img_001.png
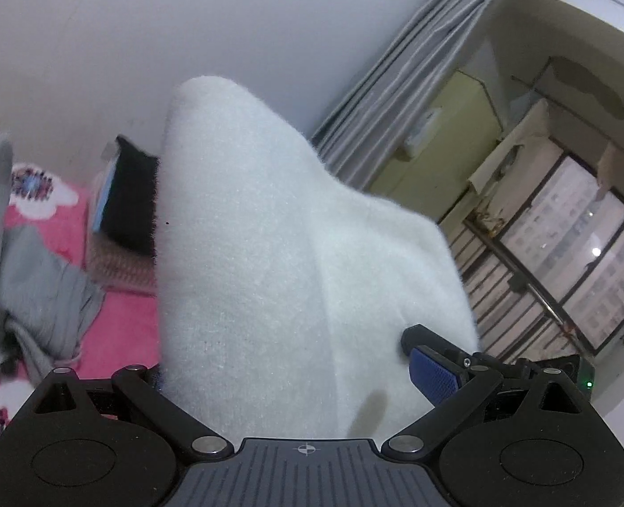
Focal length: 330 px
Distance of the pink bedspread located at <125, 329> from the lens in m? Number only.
0.5
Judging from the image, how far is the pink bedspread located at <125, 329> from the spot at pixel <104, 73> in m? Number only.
1.2
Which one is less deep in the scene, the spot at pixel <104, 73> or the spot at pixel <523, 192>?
spot at pixel <104, 73>
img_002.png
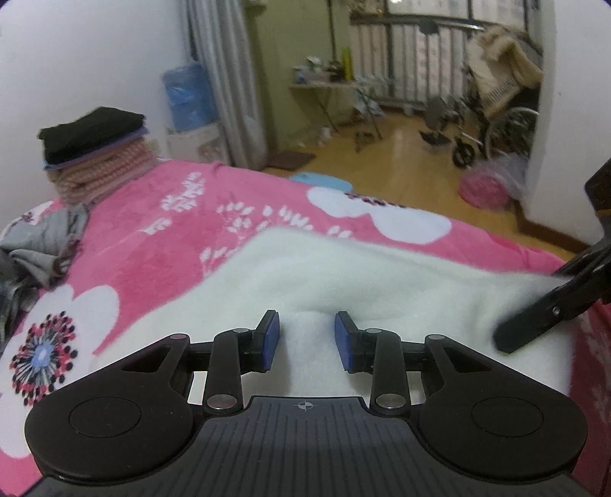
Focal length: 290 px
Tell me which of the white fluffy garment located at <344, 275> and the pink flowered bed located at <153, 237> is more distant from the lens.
pink flowered bed
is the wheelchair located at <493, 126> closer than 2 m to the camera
Yes
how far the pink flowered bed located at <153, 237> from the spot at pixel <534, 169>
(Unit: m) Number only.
1.4
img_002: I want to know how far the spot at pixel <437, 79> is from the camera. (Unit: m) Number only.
2.1
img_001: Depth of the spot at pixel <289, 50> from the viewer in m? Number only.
1.4
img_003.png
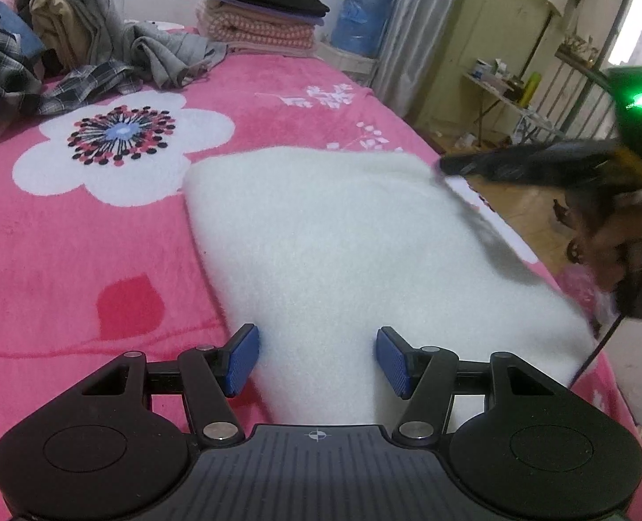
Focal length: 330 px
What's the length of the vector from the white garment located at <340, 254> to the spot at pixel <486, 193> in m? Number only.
1.7
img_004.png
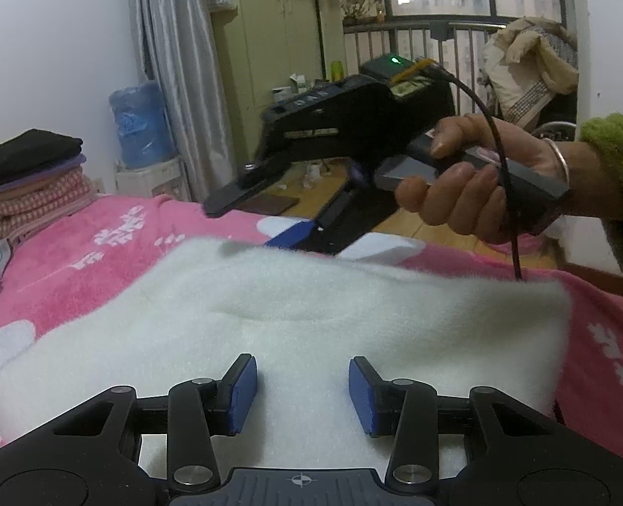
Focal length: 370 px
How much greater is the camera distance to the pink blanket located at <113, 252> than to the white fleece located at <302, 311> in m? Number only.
0.2
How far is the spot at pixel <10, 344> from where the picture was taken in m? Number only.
0.3
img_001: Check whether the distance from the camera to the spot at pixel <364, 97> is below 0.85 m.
No
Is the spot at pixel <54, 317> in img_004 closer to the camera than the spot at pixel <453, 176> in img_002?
Yes
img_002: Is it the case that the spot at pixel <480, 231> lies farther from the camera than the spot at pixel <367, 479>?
Yes
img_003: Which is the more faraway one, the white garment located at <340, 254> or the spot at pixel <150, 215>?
spot at pixel <150, 215>
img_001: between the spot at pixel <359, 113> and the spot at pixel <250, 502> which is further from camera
spot at pixel <359, 113>
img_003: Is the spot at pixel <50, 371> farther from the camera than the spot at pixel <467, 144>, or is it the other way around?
spot at pixel <467, 144>
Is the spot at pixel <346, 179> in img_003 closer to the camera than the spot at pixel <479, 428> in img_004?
No
